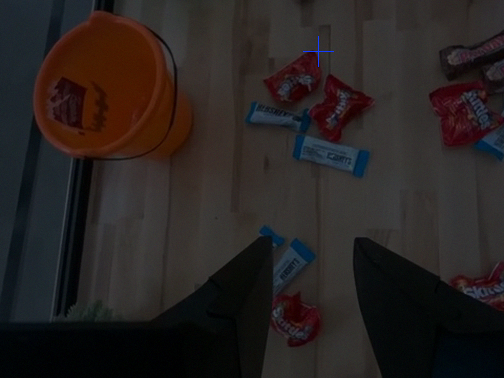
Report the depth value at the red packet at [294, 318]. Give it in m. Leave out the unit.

0.403

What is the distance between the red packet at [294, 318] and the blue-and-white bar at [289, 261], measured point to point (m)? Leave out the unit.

0.066

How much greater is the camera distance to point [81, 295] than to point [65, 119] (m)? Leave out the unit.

0.073

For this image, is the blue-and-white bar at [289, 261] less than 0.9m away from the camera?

Yes.

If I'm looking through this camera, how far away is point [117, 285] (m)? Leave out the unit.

0.498

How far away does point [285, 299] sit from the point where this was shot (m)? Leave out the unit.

0.407

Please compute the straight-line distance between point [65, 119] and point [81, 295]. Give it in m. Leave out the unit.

0.252

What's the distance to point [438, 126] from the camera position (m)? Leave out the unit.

0.402

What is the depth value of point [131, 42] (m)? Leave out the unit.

0.430

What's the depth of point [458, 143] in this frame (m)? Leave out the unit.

0.381

